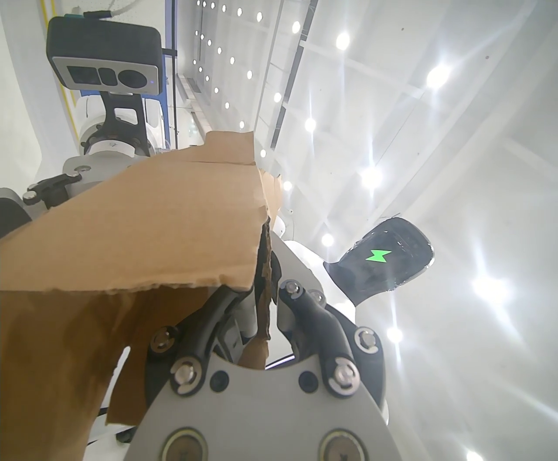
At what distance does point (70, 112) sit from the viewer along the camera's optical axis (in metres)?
2.139

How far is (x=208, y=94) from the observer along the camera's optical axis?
6.472 metres

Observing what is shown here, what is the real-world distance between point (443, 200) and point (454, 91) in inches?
60.02

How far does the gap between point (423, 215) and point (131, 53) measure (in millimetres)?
4022

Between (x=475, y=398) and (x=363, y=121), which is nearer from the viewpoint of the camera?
(x=475, y=398)

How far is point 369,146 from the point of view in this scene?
3857mm

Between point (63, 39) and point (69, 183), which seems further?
point (69, 183)

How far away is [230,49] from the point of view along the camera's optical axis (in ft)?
18.130

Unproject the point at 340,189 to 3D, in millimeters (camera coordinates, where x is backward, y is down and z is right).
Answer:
(-4488, -979, 1587)

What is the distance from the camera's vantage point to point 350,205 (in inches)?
173.00

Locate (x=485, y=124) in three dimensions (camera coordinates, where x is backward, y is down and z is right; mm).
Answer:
(-2456, -1431, 2837)

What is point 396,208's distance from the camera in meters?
3.655

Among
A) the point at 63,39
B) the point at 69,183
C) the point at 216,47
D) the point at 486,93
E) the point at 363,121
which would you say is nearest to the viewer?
the point at 63,39

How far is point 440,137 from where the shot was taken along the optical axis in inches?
116.00

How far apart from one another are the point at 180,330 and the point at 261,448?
0.046 m

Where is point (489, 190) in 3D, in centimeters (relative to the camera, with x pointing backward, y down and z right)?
(-248.8, -57.3, 287.3)

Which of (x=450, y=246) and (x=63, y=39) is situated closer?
(x=63, y=39)

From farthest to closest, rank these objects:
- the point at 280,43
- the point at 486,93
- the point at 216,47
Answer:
the point at 216,47 → the point at 280,43 → the point at 486,93

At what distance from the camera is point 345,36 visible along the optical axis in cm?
362.8

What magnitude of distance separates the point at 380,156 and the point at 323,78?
2.060 meters

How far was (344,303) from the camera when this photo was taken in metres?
0.470

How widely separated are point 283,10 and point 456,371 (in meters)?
7.434

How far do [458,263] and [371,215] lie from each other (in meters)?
1.616
